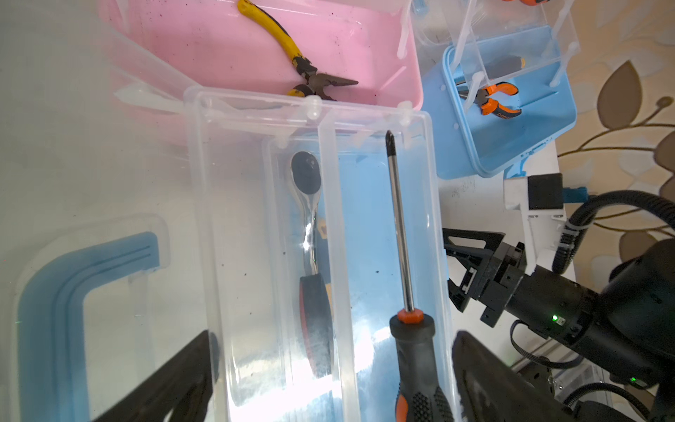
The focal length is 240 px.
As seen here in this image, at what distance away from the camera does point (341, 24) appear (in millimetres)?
298

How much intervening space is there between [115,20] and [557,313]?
0.478m

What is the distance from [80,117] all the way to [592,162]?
31.96 inches

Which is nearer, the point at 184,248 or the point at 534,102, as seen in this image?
the point at 184,248

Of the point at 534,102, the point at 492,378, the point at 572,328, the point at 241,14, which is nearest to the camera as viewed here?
the point at 492,378

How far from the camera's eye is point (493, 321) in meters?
0.237

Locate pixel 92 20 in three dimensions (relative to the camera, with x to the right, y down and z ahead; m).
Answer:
(-0.214, -0.155, 0.206)

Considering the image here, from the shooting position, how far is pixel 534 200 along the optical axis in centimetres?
22.7

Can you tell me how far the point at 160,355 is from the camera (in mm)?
212

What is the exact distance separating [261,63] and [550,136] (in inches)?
16.22

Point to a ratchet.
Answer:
(308, 175)

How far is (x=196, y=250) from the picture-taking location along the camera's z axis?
0.227 m

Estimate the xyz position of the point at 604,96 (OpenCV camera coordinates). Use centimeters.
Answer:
(54.2, -21.3, 47.5)

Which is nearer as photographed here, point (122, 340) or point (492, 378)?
point (492, 378)

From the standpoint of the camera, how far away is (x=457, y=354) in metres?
0.092

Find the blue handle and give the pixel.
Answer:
(51, 310)

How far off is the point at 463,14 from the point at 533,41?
0.224m

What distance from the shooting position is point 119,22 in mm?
213

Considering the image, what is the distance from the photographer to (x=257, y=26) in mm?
258
